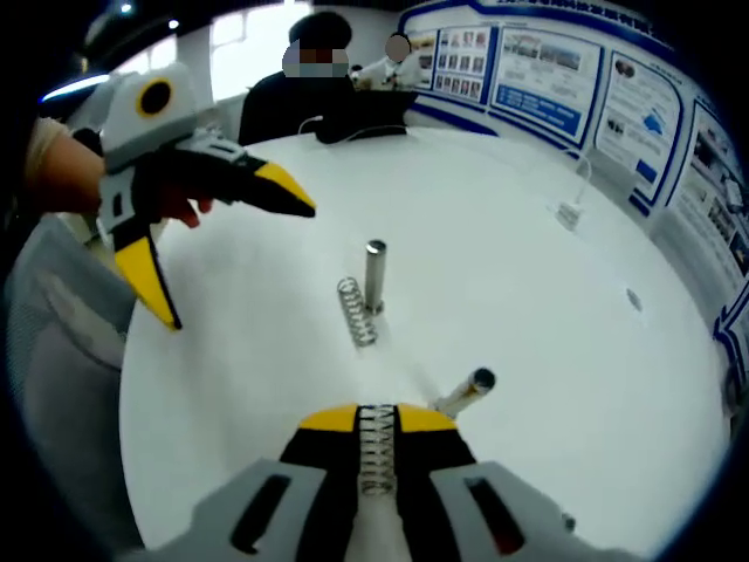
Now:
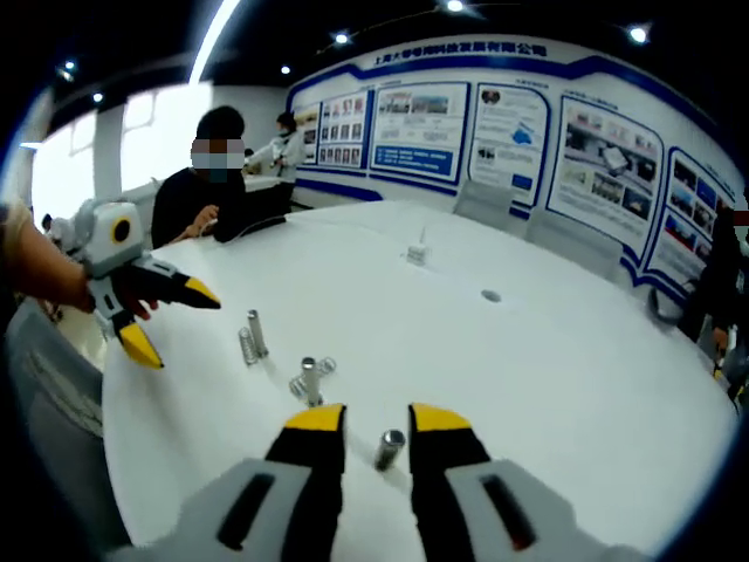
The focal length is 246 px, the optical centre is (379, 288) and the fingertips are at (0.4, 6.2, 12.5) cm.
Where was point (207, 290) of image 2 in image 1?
[294, 186]
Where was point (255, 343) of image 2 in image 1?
[367, 295]
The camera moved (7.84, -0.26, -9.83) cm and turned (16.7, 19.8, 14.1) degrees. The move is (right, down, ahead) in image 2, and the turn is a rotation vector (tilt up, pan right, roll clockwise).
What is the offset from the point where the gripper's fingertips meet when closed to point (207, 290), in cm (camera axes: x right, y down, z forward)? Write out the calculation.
In image 1: (294, 186)
Lens distortion: too large to triangulate
Depth: about 21.3 cm
Right of the camera: about -18.0 cm
Down from the camera: about 0.3 cm
Offset = (right, down, depth) - fingertips = (-18.0, 0.3, 21.3) - (0.4, 6.2, 12.5) = (-18.4, -5.9, 8.8) cm
Would the fingertips close on that exact spot? no
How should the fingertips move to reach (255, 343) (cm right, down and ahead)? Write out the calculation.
In image 1: (367, 295)
Lens distortion: too large to triangulate
Depth: about 24.0 cm
Right of the camera: about -13.5 cm
Down from the camera: about 6.0 cm
Offset = (right, down, depth) - fingertips = (-13.5, 6.0, 24.0) - (0.4, 6.2, 12.5) = (-13.9, -0.2, 11.5) cm
Would the fingertips close on that exact spot? no
